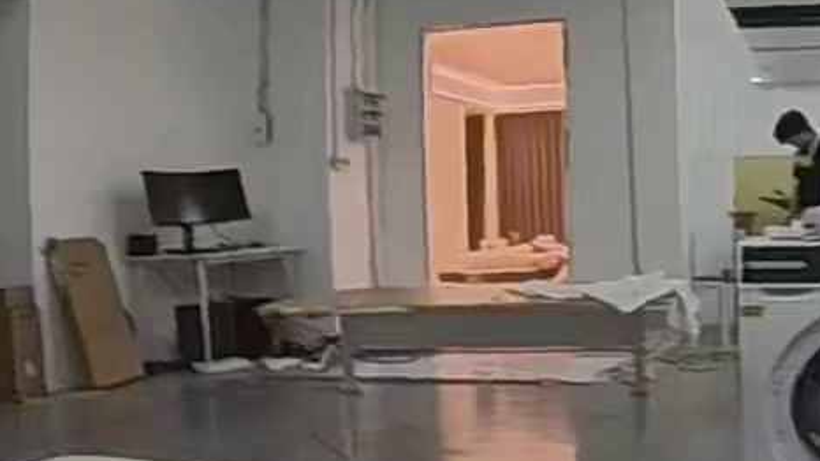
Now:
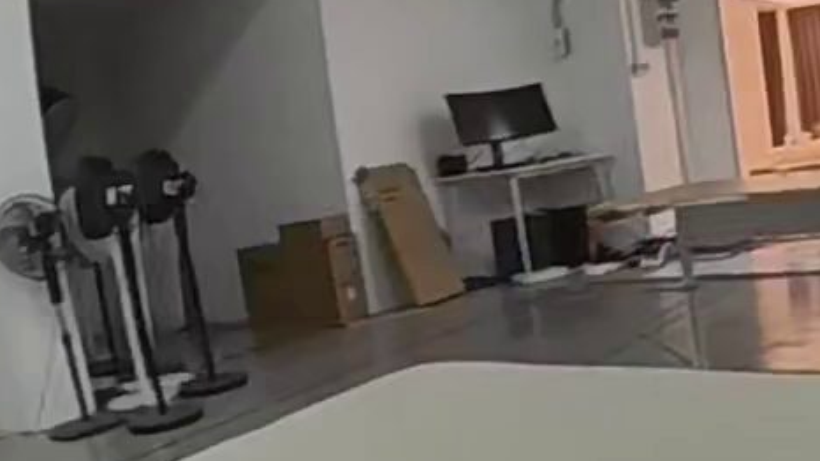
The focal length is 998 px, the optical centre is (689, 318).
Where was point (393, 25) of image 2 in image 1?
[99, 94]
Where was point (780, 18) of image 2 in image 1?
[487, 123]
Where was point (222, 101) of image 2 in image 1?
out of view
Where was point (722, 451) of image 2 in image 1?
out of view
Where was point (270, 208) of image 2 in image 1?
out of view
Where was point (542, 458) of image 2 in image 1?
out of view
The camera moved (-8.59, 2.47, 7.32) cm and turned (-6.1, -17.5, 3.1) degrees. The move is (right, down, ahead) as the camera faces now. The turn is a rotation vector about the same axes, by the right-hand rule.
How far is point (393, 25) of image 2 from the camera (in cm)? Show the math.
In image 1: (99, 94)
Lens distortion: too large to triangulate
Estimated depth ≈ 600.6 cm
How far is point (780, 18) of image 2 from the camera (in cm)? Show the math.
In image 1: (487, 123)
Lens distortion: too large to triangulate
Estimated depth ≈ 756.3 cm
